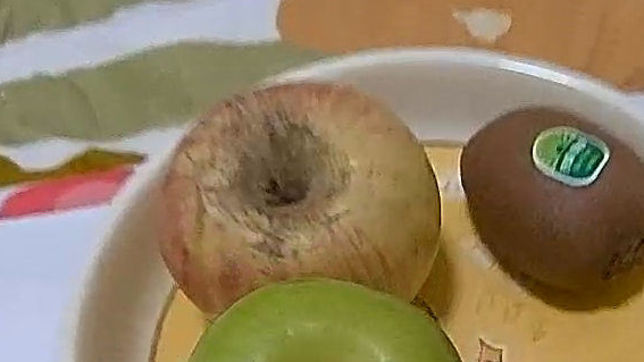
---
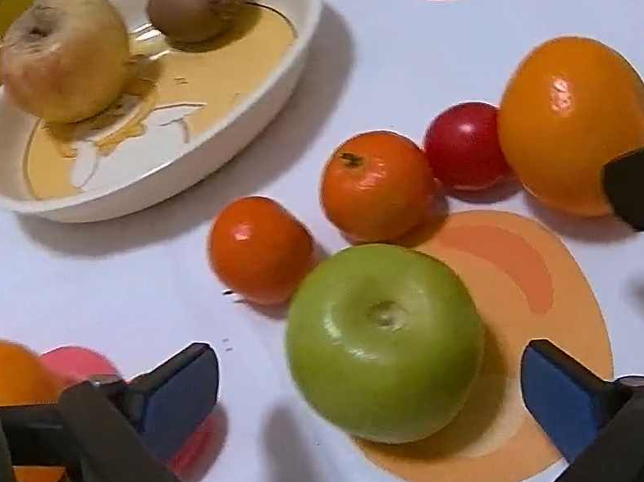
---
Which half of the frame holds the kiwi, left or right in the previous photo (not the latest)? right
